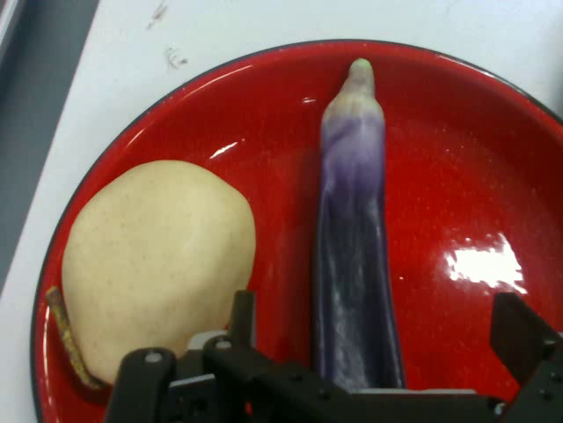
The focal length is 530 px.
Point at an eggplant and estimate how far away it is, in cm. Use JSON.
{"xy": [354, 239], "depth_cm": 21.9}
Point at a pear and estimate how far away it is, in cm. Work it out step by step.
Location: (158, 263)
Edge pixels: (64, 300), (254, 219)
Size in pixels = √((254 - 64)² + (300 - 219)²) = 207 px
Real size ≈ 8.1 cm
Depth = focal length × real size / size in pixels = 530 × 8.1 / 207 = 20.7 cm
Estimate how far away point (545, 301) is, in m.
0.23
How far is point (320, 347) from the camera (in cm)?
20.5
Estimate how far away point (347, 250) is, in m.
0.22
